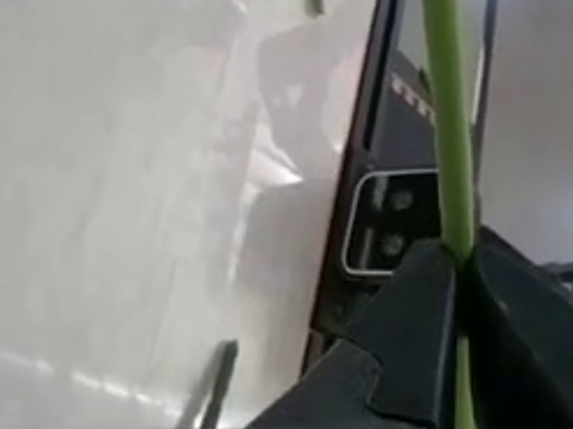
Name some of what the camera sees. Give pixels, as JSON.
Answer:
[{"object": "thin green stem", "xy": [430, 28]}]

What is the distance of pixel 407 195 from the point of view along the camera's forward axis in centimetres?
28.6

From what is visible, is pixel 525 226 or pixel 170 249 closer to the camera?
pixel 170 249

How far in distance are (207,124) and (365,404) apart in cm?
21.2

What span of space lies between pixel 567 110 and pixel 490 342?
2783mm

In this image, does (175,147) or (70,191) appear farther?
(175,147)

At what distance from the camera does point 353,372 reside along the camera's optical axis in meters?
0.069

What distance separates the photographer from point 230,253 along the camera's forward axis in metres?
0.271

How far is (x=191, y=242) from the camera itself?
25.8 centimetres

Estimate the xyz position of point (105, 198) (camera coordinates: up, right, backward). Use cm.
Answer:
(0.5, -5.3, -23.3)

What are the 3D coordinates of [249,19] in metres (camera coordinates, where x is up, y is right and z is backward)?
(0.074, -0.013, -0.284)

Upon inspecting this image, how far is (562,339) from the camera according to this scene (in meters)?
0.073

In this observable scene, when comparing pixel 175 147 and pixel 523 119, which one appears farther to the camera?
pixel 523 119

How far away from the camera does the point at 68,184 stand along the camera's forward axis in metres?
0.224

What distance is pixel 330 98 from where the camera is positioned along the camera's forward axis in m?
0.320

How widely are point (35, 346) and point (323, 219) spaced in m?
0.133

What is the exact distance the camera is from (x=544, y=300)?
0.082m

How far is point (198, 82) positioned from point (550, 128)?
8.016 feet
